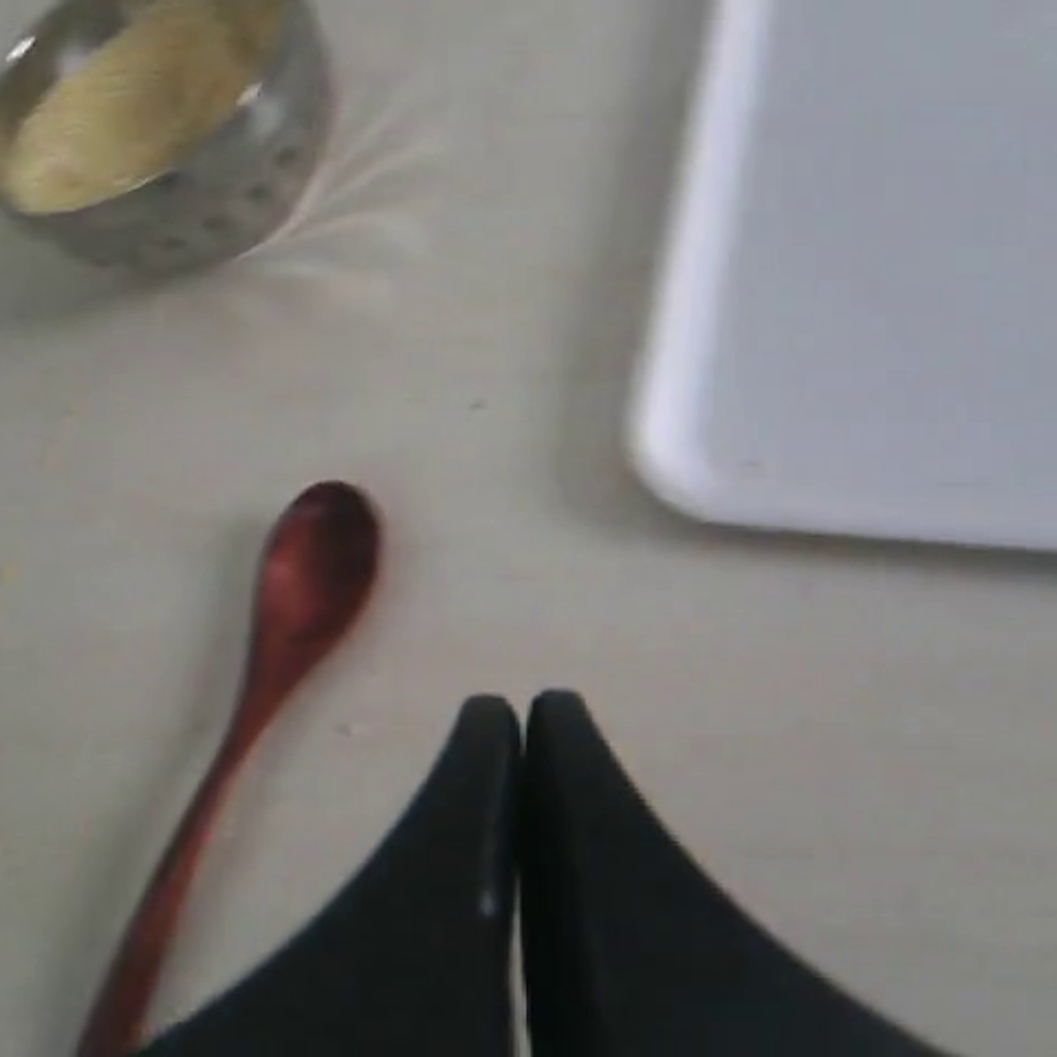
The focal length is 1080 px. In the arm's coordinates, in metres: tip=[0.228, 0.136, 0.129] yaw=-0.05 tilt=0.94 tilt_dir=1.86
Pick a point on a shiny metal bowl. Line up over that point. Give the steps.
Shiny metal bowl: at (203, 210)
Where the gripper would land: (784, 931)
Offset right in the picture ≈ -0.161 m
Offset up in the picture ≈ 0.226 m
Picture right, in the arm's axes = (cos(yaw), sin(yaw)) = (cos(-0.05), sin(-0.05)) = (0.999, -0.050)
Picture up, in the arm's axes = (-sin(yaw), cos(yaw)) = (0.050, 0.999)
Move = offset right × picture right + offset up × picture up = -0.161 × (0.999, -0.050) + 0.226 × (0.050, 0.999) = (-0.150, 0.234) m
Target = tip + move = (0.228, 0.136) + (-0.150, 0.234) = (0.078, 0.370) m
Length of the move = √((-0.150)² + 0.234²) = 0.278 m
Lined up already (within 0.02 m)? 0.278 ≥ 0.02, so no
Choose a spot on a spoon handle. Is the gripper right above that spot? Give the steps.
Spoon handle: at (120, 1007)
Where the gripper would land: (784, 931)
Offset right in the picture ≈ -0.170 m
Offset up in the picture ≈ -0.011 m
Picture right, in the arm's axes = (cos(yaw), sin(yaw)) = (cos(-0.05), sin(-0.05)) = (0.999, -0.050)
Picture up, in the arm's axes = (-sin(yaw), cos(yaw)) = (0.050, 0.999)
Move = offset right × picture right + offset up × picture up = -0.170 × (0.999, -0.050) + (-0.011) × (0.050, 0.999) = (-0.170, -0.002) m
Target = tip + move = (0.228, 0.136) + (-0.170, -0.002) = (0.058, 0.134) m
Length of the move = √((-0.170)² + (-0.002)²) = 0.170 m
Lined up (within 0.02 m)? 0.170 ≥ 0.02, so no
